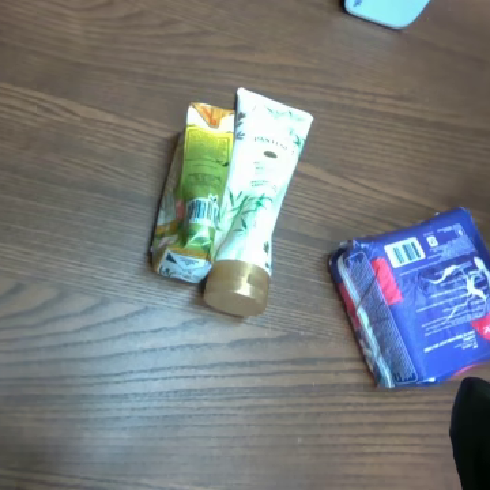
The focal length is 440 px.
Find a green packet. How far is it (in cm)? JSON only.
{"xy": [188, 217], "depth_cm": 31.1}
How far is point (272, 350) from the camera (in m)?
0.360
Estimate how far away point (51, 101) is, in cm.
37.3
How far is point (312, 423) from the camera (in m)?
0.351
